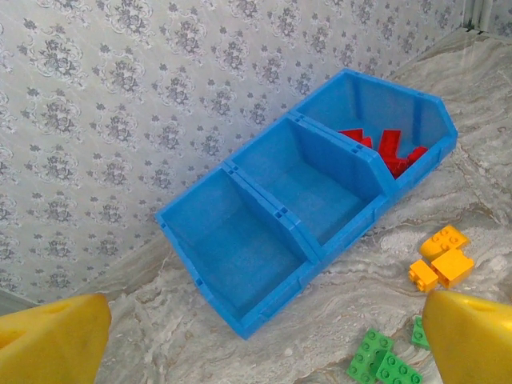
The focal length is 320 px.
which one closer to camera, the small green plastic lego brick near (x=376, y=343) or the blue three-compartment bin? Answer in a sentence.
Comparing the small green plastic lego brick near (x=376, y=343) and the blue three-compartment bin, the smaller distance from the camera belongs to the small green plastic lego brick.
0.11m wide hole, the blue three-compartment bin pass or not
no
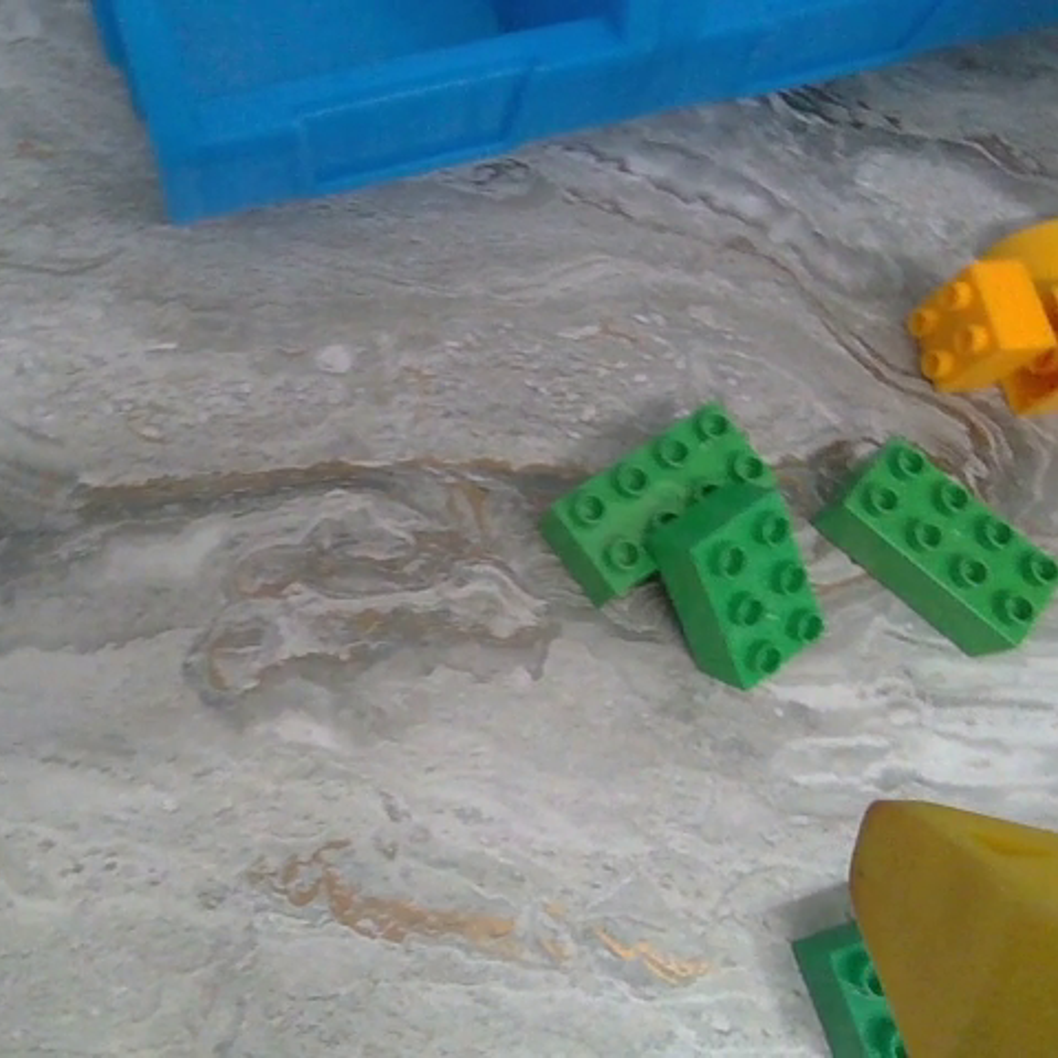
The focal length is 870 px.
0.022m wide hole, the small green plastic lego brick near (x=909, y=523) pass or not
no
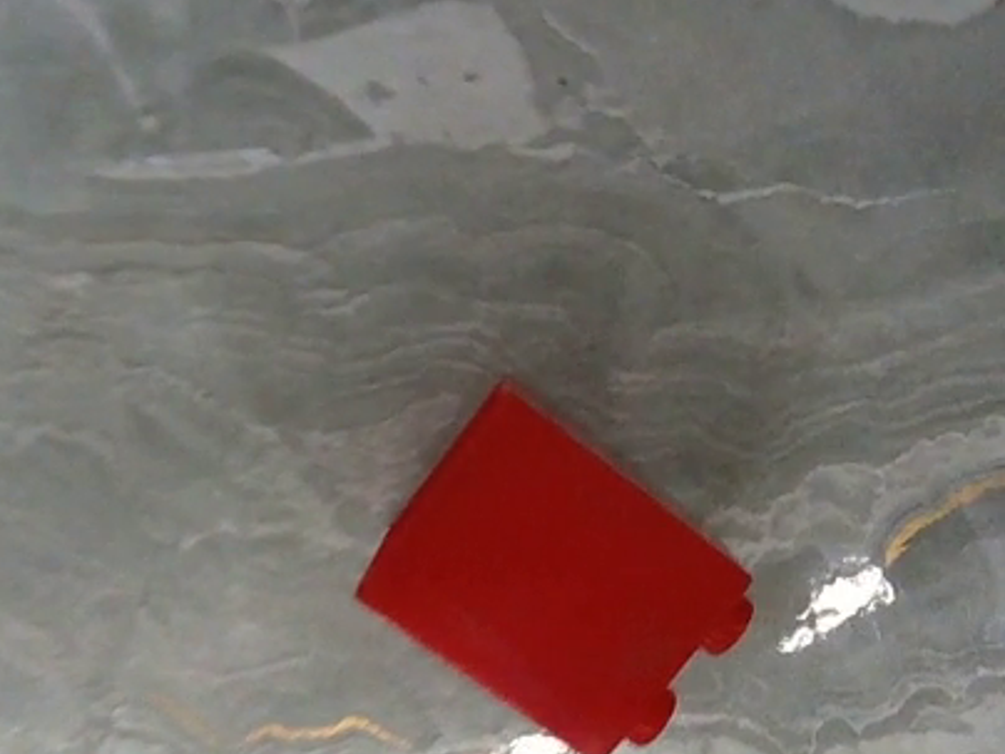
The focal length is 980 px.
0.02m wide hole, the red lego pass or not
no
